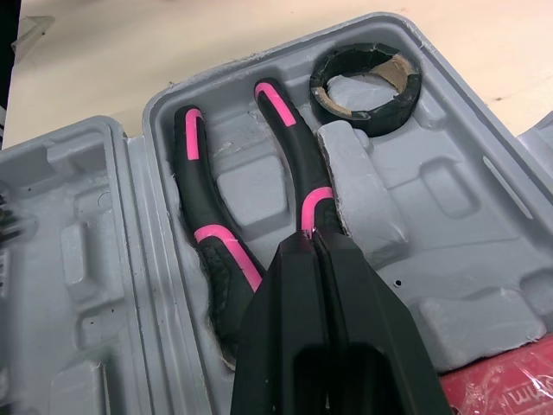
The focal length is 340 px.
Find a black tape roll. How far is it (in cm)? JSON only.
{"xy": [378, 60], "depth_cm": 13.2}
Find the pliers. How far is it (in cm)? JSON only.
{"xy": [235, 272], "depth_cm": 10.0}
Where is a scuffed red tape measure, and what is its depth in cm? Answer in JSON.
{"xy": [511, 384], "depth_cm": 7.7}
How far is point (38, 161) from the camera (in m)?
0.140
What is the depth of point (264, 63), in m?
0.142
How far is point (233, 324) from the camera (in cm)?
9.3
